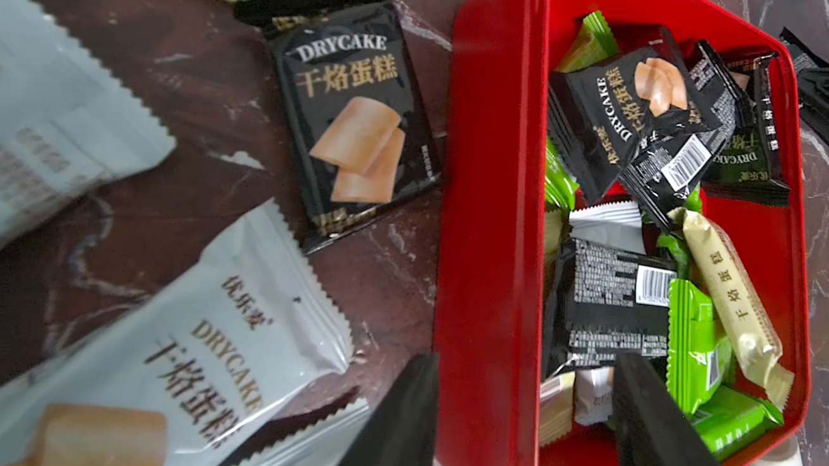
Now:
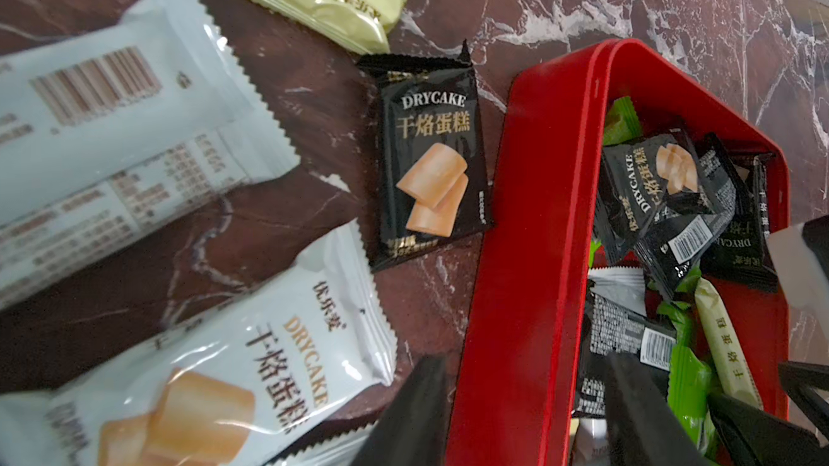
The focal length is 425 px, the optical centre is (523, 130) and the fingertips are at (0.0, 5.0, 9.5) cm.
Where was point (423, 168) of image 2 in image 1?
[342, 129]
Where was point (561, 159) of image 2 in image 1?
[507, 93]
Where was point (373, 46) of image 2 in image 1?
out of view
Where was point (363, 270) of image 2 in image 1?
[291, 255]
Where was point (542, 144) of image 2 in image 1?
[493, 80]
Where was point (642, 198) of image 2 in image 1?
[621, 125]
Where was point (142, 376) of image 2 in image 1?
[9, 420]
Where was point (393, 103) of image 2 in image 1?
[288, 56]
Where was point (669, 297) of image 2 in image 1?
[666, 229]
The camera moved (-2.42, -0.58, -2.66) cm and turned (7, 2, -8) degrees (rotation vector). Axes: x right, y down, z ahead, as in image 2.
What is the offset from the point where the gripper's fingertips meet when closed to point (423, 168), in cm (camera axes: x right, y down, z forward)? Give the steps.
Match in image 1: (342, 129)
Lens distortion: small
Corrected for the turn = (342, 129) rotated by (-7, -2, 8) degrees = (322, 155)
Shift in x = 322 - 423 = -101 px
Pixels from centre = 322 - 523 = -201 px
Depth = (focal length * move right - pixels from centre * move ahead) / shift = (425 * (-2.42) - (-201) * (-2.66)) / (-101) = (-1028.5 - 534.66) / (-101) = -1563.16 / (-101) = 15.5 cm
Right of the camera = (x - centre x) * depth / focal length = (423 - 523) * 15.5 / 425 = -3.6 cm
Down from the camera = (y - centre y) * depth / focal length = (168 - 130) * 15.5 / 425 = 1.4 cm
From the fingertips = (right, down, depth) - fingertips = (-3.6, 1.4, 15.5) - (0.0, 5.0, 9.5) = (-3.6, -3.6, 6.0) cm
Would closing now pinch that exact spot? no
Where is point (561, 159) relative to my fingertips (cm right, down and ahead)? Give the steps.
Match in image 1: (507, 93)
Lens distortion: small
Corrected for the turn = (507, 93) rotated by (-7, -2, 8) degrees = (494, 142)
Shift in x = 494 - 561 = -67 px
Pixels from centre = 494 - 523 = -29 px
Depth = (focal length * move right - pixels from centre * move ahead) / shift = (425 * (-2.42) - (-29) * (-2.66)) / (-67) = (-1028.5 - 77.14) / (-67) = -1105.64 / (-67) = 16.5 cm
Right of the camera = (x - centre x) * depth / focal length = (561 - 523) * 16.5 / 425 = 1.5 cm
Down from the camera = (y - centre y) * depth / focal length = (159 - 130) * 16.5 / 425 = 1.1 cm
From the fingertips = (right, down, depth) - fingertips = (1.5, 1.1, 16.5) - (0.0, 5.0, 9.5) = (1.5, -3.9, 7.0) cm
Would closing now pinch that exact spot? no
